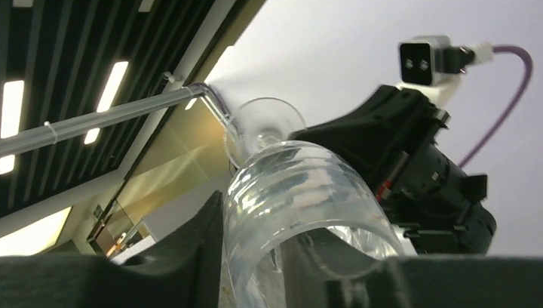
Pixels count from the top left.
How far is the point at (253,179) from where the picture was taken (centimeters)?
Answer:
13.2 cm, roughly.
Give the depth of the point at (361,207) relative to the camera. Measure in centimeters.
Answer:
Somewhere near 11.6 cm.
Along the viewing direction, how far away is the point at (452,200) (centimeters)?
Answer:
Looks like 34.2 cm.
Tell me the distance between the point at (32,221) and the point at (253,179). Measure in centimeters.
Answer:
Around 465.7 cm.
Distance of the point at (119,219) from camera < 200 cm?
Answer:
No.
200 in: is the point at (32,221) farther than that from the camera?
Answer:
No.
